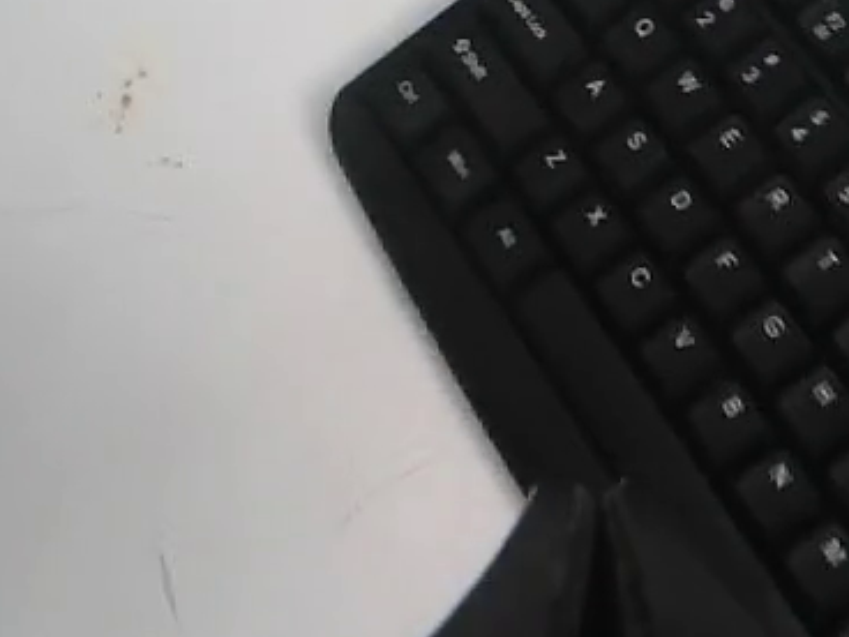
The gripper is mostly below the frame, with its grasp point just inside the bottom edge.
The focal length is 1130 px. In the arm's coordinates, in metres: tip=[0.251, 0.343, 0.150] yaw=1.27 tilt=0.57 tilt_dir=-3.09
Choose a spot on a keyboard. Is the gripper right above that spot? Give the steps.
Keyboard: at (730, 250)
Where the gripper would land: (710, 569)
Gap right in the image ~ 0.006 m
Gap up in the image ~ 0.073 m
Image right, in the arm's axes = (cos(yaw), sin(yaw)) = (cos(1.27), sin(1.27)) = (0.296, 0.955)
Image up, in the arm's axes = (-sin(yaw), cos(yaw)) = (-0.955, 0.296)
Move = gap right * image right + gap up * image up = 0.006 * (0.296, 0.955) + 0.073 * (-0.955, 0.296) = (-0.068, 0.027) m
Goal = tip + move = (0.251, 0.343) + (-0.068, 0.027) = (0.183, 0.370) m
Distance to move = sqrt((-0.068)**2 + 0.027**2) = 0.073 m
Lined up (within 0.02 m)? 0.073 >= 0.02, so no
